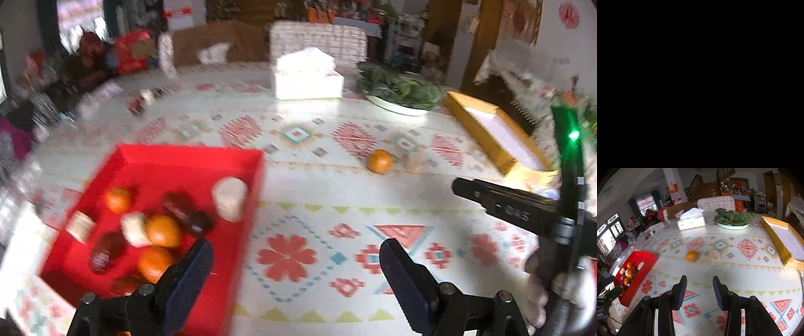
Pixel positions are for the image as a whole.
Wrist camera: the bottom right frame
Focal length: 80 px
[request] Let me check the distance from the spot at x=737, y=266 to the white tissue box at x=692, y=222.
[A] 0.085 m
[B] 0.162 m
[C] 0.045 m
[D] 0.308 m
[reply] D
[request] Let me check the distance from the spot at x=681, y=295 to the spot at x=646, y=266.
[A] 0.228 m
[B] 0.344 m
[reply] A
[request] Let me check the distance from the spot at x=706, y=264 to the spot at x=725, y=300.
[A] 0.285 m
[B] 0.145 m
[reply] B
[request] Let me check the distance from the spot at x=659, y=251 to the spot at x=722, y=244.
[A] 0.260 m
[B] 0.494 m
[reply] A
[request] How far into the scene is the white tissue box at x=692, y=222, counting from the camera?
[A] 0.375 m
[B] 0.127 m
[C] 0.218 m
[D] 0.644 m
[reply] A
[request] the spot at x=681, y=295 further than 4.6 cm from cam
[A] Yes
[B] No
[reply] A
